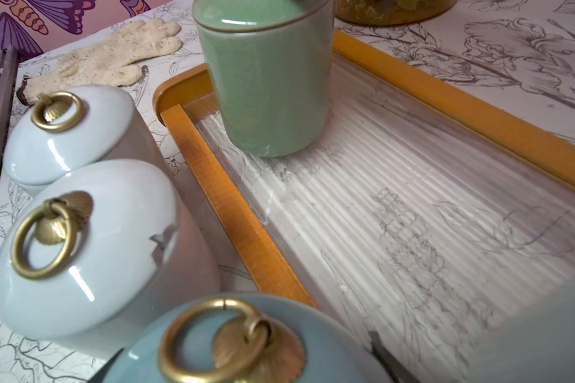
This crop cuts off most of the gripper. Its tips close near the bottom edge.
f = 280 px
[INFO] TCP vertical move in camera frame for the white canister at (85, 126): up
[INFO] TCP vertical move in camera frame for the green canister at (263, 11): up
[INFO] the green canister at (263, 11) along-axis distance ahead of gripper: 0.096 m
